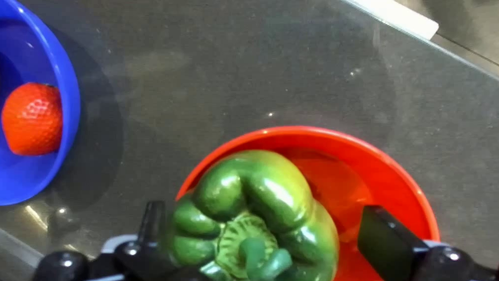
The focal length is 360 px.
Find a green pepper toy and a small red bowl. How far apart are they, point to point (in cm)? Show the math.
Green pepper toy: pixel (254, 233), depth ≈ 15.7 cm
Small red bowl: pixel (356, 177), depth ≈ 21.4 cm
Gap across the image ≈ 7.3 cm
Depth gap = 21.4 - 15.7 = 5.7 cm
Straight-line distance = √(gap across the image² + depth gap²) = √(7.3² + 5.7²) = 9.3 cm
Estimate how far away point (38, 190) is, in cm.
22.5
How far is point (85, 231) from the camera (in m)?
0.29
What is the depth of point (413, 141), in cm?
20.3
